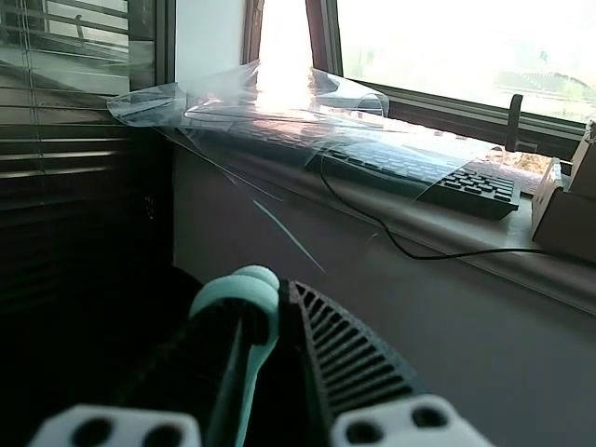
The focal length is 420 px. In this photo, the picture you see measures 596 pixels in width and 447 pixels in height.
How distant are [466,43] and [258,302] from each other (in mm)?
750

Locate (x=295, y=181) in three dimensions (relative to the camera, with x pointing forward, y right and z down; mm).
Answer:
(471, 0, -40)

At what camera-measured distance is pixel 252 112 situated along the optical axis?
0.54 m

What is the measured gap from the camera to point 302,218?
503 millimetres

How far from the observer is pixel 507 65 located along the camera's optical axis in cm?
70.6

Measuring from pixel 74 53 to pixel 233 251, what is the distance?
1.062 feet

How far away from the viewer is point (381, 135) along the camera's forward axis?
1.839 feet

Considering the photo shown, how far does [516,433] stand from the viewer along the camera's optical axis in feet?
1.38

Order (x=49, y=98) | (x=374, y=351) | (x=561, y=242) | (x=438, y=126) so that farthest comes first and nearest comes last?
(x=438, y=126)
(x=49, y=98)
(x=561, y=242)
(x=374, y=351)

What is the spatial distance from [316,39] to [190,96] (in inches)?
16.13

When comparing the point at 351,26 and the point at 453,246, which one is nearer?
the point at 453,246

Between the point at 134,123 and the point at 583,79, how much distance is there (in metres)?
0.66

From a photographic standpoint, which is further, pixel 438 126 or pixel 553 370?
pixel 438 126

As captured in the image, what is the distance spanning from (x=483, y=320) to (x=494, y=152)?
0.956 feet

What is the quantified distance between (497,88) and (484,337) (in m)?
0.49

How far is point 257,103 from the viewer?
57.9 cm

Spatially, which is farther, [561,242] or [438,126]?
[438,126]

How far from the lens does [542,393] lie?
1.290 feet

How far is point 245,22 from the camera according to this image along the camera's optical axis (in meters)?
0.66

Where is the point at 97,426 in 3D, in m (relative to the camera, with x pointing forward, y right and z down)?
(0.075, -0.035, 0.037)

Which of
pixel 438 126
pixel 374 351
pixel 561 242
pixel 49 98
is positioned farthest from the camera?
pixel 438 126

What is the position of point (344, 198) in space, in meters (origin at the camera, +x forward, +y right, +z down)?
(0.445, 0.051, -0.019)

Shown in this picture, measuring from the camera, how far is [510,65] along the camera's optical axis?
0.70 m
